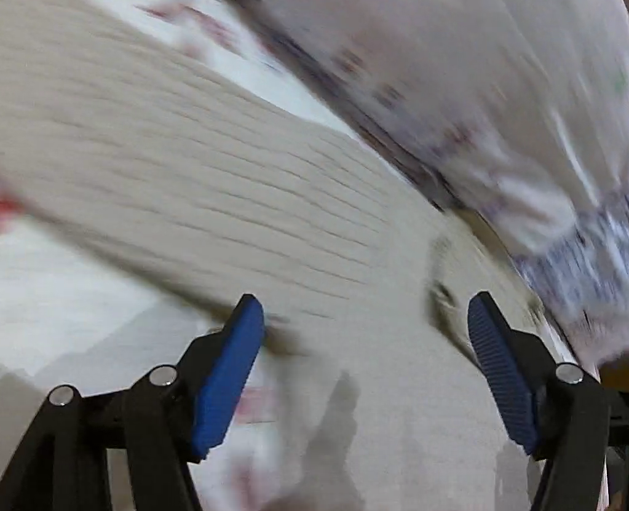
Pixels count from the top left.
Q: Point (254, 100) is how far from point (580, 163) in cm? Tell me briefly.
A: The direct distance between point (580, 163) and point (254, 100) works out to 29.0 cm.
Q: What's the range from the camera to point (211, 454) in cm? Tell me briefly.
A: In camera coordinates, point (211, 454) has a depth of 12.3 cm.
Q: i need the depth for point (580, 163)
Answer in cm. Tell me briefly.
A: Seen from the camera, point (580, 163) lies at a depth of 27.8 cm.
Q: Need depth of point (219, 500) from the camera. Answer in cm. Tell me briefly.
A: From the viewpoint of this photo, point (219, 500) is 11.6 cm away.
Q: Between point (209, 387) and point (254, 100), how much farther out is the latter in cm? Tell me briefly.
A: The front-to-back separation from point (209, 387) back to point (254, 100) is 13.2 cm.
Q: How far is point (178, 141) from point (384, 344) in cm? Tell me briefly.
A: The distance separating point (178, 141) and point (384, 344) is roughly 15.4 cm.
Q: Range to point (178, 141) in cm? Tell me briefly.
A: The depth of point (178, 141) is 16.4 cm.
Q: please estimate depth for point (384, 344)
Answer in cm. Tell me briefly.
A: In camera coordinates, point (384, 344) has a depth of 21.2 cm.
